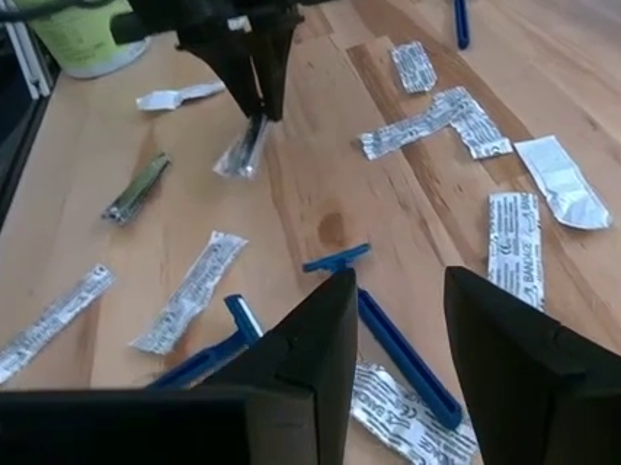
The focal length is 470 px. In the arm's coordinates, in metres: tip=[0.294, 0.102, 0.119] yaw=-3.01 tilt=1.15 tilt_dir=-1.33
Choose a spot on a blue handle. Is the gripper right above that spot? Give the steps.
Blue handle: at (442, 404)
Going straight down, the gripper lands at: (463, 457)
Gap right in the picture ~ -0.005 m
Gap up in the picture ~ 0.020 m
Picture right, in the arm's axes = (cos(yaw), sin(yaw)) = (cos(-3.01), sin(-3.01)) = (-0.991, -0.131)
Picture up, in the arm's axes = (-sin(yaw), cos(yaw)) = (0.131, -0.991)
Move = gap right * picture right + gap up * picture up = -0.005 * (-0.991, -0.131) + 0.020 * (0.131, -0.991) = (0.008, -0.019) m
Target = tip + move = (0.294, 0.102) + (0.008, -0.019) = (0.302, 0.083) m
Length of the move = sqrt(0.008**2 + (-0.019)**2) = 0.021 m
Lined up (within 0.02 m)? 0.021 >= 0.02, so no
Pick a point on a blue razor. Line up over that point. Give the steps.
Blue razor: at (215, 353)
Going straight down, the gripper lands at: (463, 457)
Gap right in the picture ~ -0.122 m
Gap up in the picture ~ 0.055 m
Picture right, in the arm's axes = (cos(yaw), sin(yaw)) = (cos(-3.01), sin(-3.01)) = (-0.991, -0.131)
Picture up, in the arm's axes = (-sin(yaw), cos(yaw)) = (0.131, -0.991)
Move = gap right * picture right + gap up * picture up = -0.122 * (-0.991, -0.131) + 0.055 * (0.131, -0.991) = (0.128, -0.039) m
Target = tip + move = (0.294, 0.102) + (0.128, -0.039) = (0.422, 0.063) m
Length of the move = sqrt(0.128**2 + (-0.039)**2) = 0.134 m
Lined up to begin with (within 0.02 m)? 0.134 >= 0.02, so no
